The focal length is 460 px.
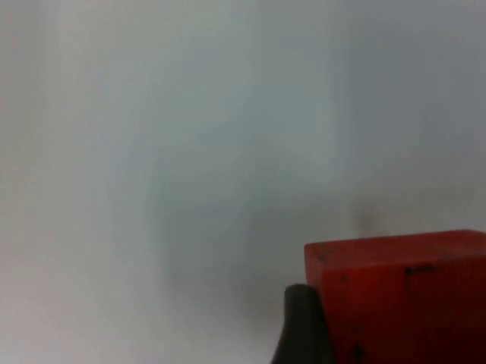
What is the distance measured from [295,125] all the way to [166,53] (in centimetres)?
5.7

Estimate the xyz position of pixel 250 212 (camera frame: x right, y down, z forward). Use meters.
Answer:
(0.003, 0.006, 0.173)

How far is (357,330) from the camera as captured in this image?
9.9cm

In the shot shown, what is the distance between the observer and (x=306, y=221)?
0.561 feet

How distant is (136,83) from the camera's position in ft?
0.586

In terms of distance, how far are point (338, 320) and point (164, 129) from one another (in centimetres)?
10.6

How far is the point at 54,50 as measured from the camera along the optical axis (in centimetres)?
18.2

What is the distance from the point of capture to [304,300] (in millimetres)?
106

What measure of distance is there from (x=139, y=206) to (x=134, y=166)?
16mm

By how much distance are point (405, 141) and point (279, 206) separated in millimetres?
50

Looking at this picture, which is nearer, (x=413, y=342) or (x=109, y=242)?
(x=413, y=342)

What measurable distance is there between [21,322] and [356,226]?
0.134 meters

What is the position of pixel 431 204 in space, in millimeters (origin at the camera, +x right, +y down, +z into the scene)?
(67, 3, 166)

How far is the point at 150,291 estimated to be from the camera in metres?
0.177

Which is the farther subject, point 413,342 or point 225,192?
point 225,192

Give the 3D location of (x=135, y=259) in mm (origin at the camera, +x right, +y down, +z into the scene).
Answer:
(-41, 25, 178)

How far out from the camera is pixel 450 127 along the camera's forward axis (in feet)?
0.543

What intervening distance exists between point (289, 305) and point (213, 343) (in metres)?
0.079

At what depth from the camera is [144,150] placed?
0.585 feet

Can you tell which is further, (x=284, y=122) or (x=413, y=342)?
(x=284, y=122)

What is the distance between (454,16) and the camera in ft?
0.542
